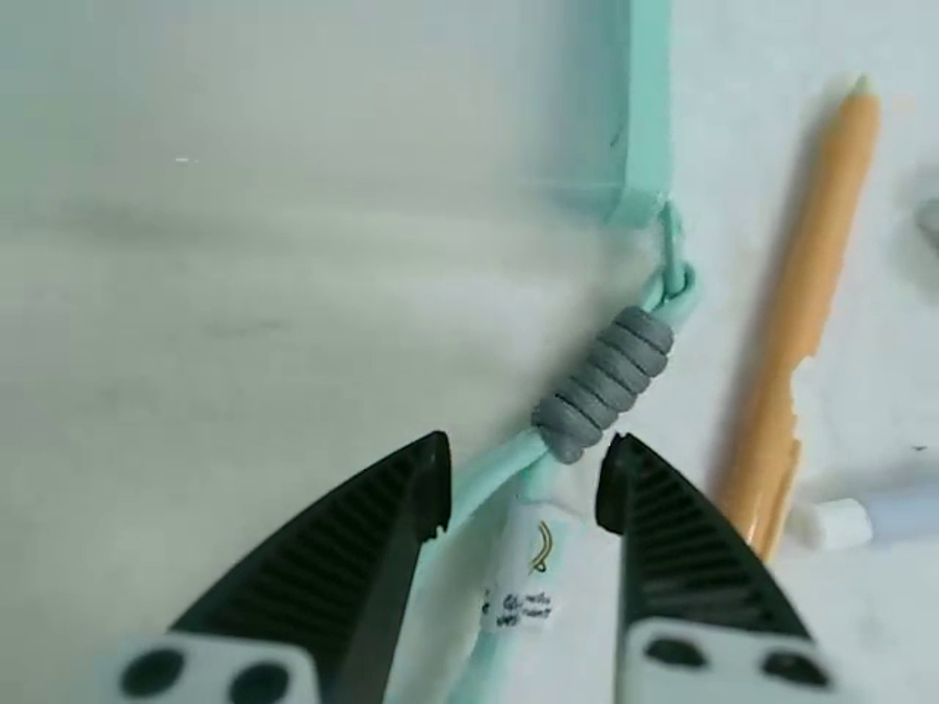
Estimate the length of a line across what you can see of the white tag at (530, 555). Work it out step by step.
Actual size ≈ 2.9 cm
Endpoints: (516, 627), (541, 504)
Size in the image = sqrt((541 - 516)^2 + (627 - 504)^2) = 126 px
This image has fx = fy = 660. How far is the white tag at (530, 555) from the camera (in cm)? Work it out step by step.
Distance = focal length * actual size / size in the image = 660 * 2.9 / 126 = 15.2 cm
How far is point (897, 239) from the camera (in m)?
0.166
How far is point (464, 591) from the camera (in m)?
0.163
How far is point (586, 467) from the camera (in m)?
0.164
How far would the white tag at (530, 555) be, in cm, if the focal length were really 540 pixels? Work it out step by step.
Distance = focal length * actual size / size in the image = 540 * 2.9 / 126 = 12.4 cm
